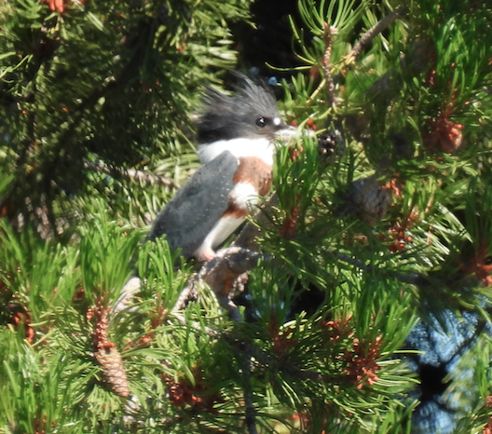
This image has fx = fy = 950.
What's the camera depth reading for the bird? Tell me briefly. Approximately 987 millimeters.
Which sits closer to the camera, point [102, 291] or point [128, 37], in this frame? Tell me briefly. Point [102, 291], it seems.
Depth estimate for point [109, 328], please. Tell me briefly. Depth: 635 millimeters.
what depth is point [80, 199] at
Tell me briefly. Roughly 869 millimeters.
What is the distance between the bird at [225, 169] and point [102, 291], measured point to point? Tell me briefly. Around 385 millimeters.
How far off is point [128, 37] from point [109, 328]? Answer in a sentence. My estimate is 293 millimeters.
